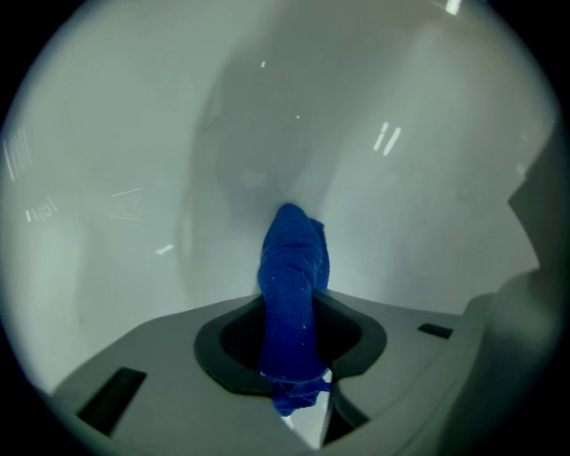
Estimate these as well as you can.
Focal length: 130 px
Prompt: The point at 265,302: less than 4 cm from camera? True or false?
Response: false

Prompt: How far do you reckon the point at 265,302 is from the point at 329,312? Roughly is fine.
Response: 4 cm

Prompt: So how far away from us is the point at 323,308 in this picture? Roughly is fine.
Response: 7 cm

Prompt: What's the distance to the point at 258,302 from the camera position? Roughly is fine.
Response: 8 cm

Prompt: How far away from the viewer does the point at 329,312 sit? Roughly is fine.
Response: 7 cm

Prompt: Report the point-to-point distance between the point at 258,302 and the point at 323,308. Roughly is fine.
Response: 4 cm

